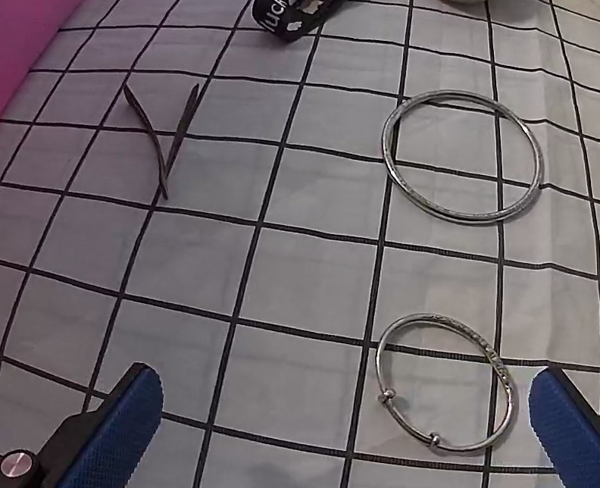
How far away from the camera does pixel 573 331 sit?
152 millimetres

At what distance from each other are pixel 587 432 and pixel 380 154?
14.2cm

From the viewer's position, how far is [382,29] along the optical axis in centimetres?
23.1

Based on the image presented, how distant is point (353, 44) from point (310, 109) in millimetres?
52

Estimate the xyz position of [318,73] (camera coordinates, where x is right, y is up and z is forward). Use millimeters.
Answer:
(8, 83, 216)

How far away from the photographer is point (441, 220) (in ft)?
0.579

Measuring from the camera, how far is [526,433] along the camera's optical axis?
0.451 feet

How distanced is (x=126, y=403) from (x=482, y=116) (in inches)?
7.43

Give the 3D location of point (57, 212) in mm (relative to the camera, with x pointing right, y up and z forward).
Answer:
(-109, 13, 187)

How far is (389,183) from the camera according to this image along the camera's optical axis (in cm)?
18.5

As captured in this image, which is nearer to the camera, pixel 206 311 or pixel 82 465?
pixel 82 465

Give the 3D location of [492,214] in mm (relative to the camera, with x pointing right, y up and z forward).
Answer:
(76, 12, 174)

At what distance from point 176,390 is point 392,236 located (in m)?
0.097

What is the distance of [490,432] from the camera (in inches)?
5.48

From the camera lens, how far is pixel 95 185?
0.193 m

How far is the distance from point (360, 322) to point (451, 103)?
4.54 inches

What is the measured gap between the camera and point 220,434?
0.474 feet

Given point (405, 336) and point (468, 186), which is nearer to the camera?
point (405, 336)

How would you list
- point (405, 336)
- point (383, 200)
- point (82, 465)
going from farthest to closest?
point (383, 200), point (405, 336), point (82, 465)

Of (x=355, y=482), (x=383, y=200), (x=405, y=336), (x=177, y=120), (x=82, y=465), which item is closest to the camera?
(x=82, y=465)

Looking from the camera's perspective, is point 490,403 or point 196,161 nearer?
point 490,403

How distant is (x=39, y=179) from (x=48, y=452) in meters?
0.161

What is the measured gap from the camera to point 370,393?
149mm
